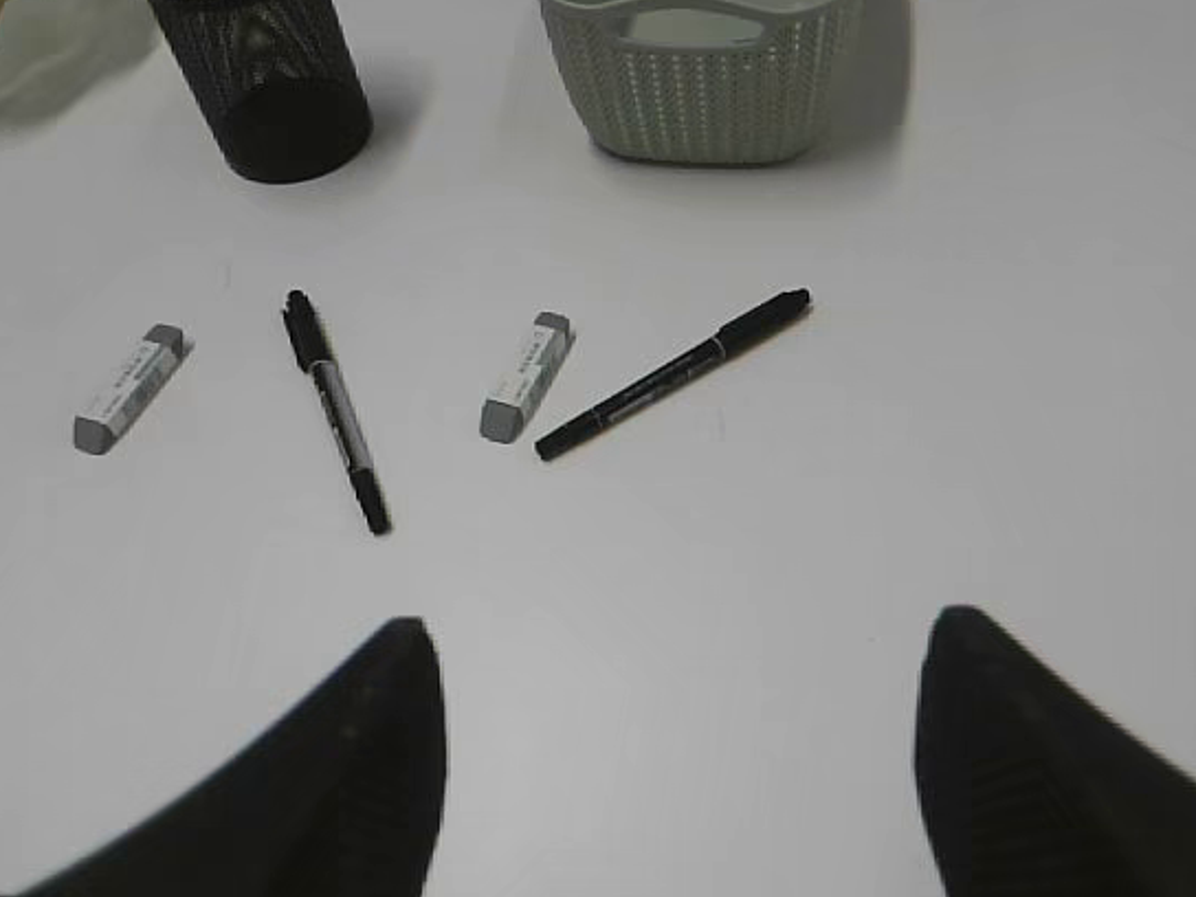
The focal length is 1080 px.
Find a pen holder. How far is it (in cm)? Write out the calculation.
Location: (258, 49)
Edges: (197, 96), (339, 30)
Span in the image = √((339 − 197)² + (96 − 30)²) = 157 px
Actual span ≈ 7.4 cm
Distance from the camera = focal length × actual span ÷ span in the image = 1080 × 7.4 ÷ 157 = 50.9 cm
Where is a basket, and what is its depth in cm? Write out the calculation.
Location: (682, 78)
Edges: (561, 74), (843, 74)
Span in the image = 843 − 561 = 282 px
Actual span ≈ 12.9 cm
Distance from the camera = focal length × actual span ÷ span in the image = 1080 × 12.9 ÷ 282 = 49.4 cm
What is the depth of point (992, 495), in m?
0.409
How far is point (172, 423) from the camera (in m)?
0.454
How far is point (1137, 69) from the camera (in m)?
0.553
